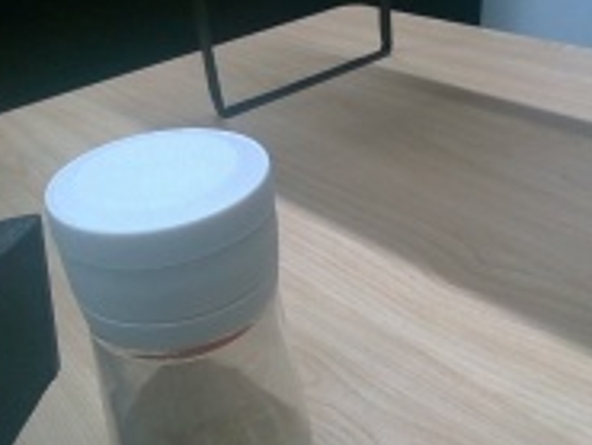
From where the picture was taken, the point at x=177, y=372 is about 22.1 cm away.
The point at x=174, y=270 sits 20.2 cm from the camera.
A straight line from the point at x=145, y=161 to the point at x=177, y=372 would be 6.8 cm long.
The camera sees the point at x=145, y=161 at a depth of 22.6 cm.
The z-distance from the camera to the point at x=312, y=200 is 51.6 cm.
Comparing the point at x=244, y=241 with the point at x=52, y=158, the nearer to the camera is the point at x=244, y=241.
